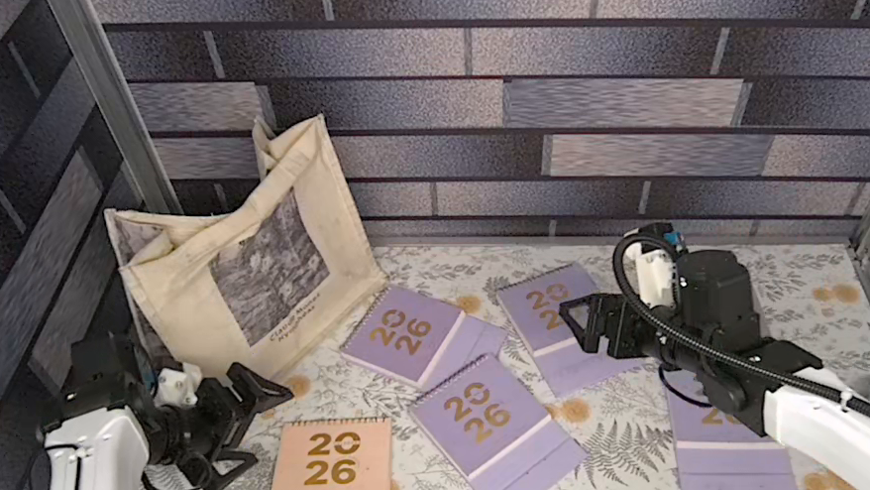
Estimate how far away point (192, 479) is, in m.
0.76
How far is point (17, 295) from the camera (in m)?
0.84
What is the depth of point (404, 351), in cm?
107.6
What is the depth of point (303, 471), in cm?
94.1
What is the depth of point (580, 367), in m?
1.07
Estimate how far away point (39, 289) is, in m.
0.89
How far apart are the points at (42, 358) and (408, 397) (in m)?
0.47
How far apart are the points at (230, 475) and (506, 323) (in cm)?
47.9
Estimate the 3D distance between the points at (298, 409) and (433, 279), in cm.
30.8
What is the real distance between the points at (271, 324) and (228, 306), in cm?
8.0
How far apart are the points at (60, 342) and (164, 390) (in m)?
0.25
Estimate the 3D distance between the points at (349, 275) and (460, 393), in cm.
26.7
